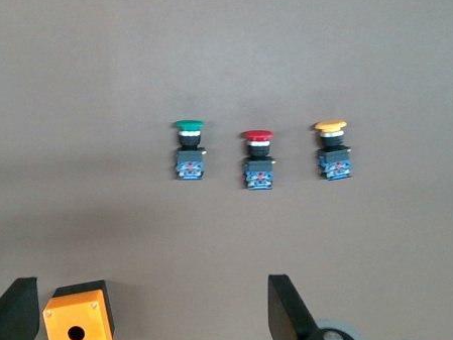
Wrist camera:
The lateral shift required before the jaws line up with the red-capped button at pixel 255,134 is 11.6 centimeters to the right.
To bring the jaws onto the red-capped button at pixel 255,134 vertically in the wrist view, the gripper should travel 2.6 centimeters up.
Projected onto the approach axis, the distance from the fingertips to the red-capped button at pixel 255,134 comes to 36.0 centimeters.
